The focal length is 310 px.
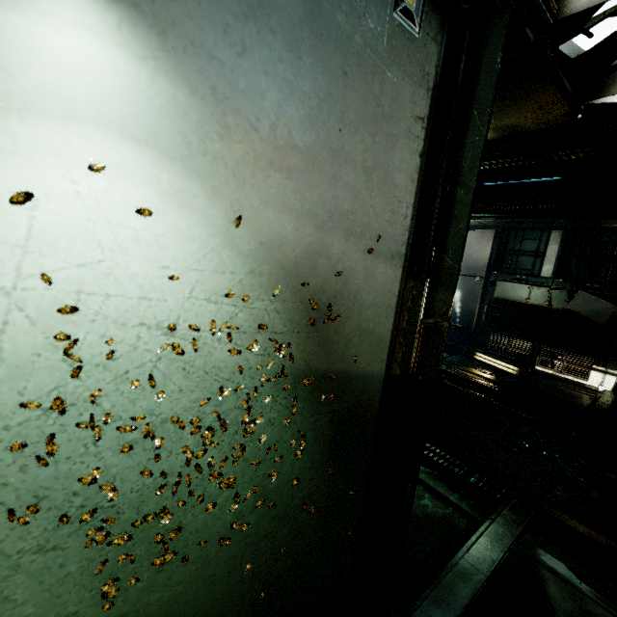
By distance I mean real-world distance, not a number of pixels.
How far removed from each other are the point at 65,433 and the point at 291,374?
0.60 meters

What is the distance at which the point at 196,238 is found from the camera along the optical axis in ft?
2.46

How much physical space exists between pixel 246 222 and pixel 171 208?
19 cm

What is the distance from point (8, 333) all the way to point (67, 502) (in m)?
0.41

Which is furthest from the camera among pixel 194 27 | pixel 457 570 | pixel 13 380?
pixel 457 570

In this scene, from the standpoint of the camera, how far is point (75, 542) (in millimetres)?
729

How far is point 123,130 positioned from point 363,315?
0.92 meters

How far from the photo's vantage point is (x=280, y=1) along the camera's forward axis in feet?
2.47

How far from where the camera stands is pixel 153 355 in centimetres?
75

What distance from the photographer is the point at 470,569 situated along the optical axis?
9.88 ft

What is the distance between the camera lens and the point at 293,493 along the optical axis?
1.17m

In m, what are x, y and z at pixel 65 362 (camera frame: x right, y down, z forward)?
(-0.51, 0.11, 0.64)

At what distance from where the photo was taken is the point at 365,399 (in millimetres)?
1338

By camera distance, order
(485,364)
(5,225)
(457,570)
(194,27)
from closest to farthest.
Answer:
(5,225), (194,27), (457,570), (485,364)

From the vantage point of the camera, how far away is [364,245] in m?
1.13

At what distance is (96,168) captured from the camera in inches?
20.5

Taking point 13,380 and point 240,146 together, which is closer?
point 13,380

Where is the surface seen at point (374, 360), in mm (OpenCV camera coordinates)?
(282, 220, 1315)

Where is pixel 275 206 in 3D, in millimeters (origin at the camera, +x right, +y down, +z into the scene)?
(-93, -285, 866)

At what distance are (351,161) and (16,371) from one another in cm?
101

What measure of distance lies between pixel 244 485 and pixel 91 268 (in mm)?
801

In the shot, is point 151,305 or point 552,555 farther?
point 552,555

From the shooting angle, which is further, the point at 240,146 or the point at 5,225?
the point at 240,146
